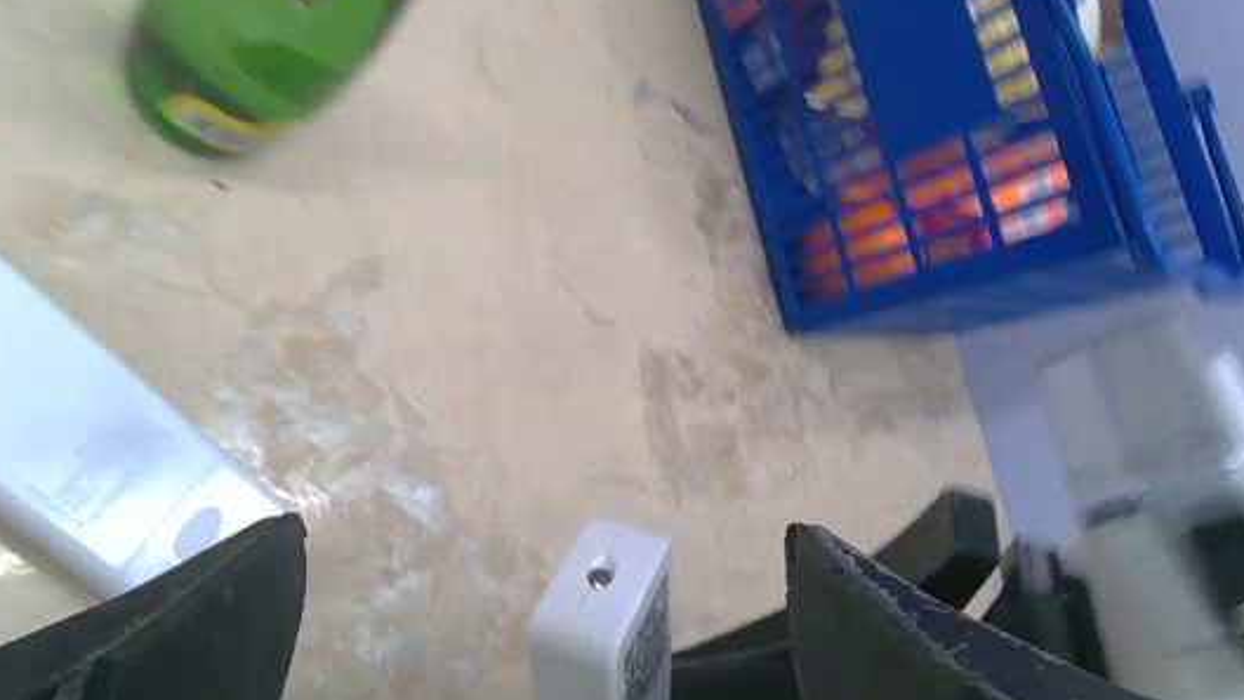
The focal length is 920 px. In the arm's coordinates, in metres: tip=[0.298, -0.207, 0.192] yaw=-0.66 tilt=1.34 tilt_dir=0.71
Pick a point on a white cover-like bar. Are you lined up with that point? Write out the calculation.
White cover-like bar: at (38, 411)
Going straight down, the gripper lands at: (153, 664)
Error right in the picture: about -0.050 m
Error up in the picture: about 0.061 m
Picture right, in the arm's axes = (cos(yaw), sin(yaw)) = (cos(-0.66), sin(-0.66)) = (0.790, -0.613)
Picture up, in the arm's axes = (-sin(yaw), cos(yaw)) = (0.613, 0.790)
Move = error right * picture right + error up * picture up = -0.050 * (0.790, -0.613) + 0.061 * (0.613, 0.790) = (-0.002, 0.079) m
New position = tip + move = (0.298, -0.207) + (-0.002, 0.079) = (0.296, -0.128) m
Distance to move = sqrt((-0.002)^2 + 0.079^2) = 0.079 m
Lined up (within 0.02 m)? 0.079 >= 0.02, so no
